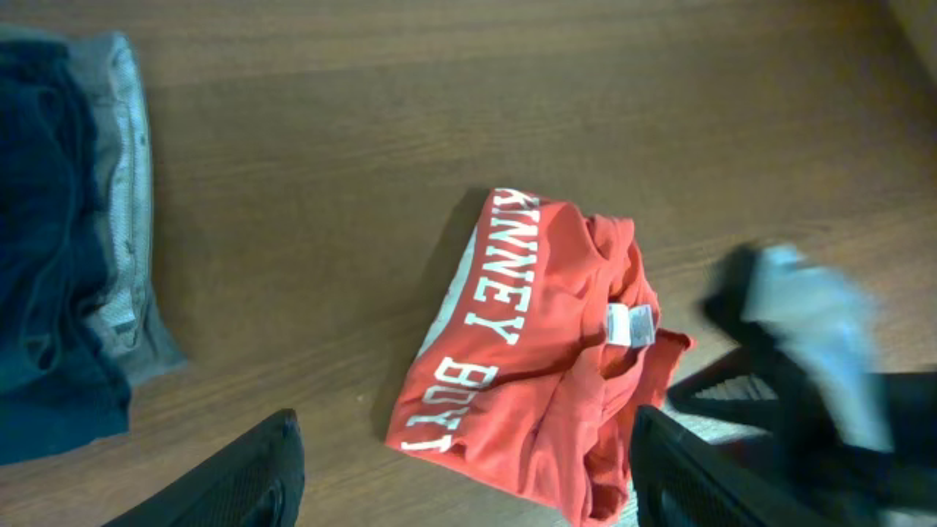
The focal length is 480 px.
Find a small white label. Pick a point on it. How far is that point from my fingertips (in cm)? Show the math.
Where the fingertips would meet: at (464, 432), depth ≈ 9.5 cm
Small white label: at (617, 315), depth ≈ 39.2 cm
Forward = object depth - fingertip depth = 39.2 - 9.5 = 29.7 cm
Right of the fingertips ≈ 12.3 cm
Down from the fingertips ≈ 0.8 cm
Distance = sqrt(forward^2 + right^2 + down^2) = sqrt(29.7^2 + 12.3^2 + 0.8^2) = 32.2 cm
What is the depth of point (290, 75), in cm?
41.6
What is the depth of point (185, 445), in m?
0.31
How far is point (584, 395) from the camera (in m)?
0.33
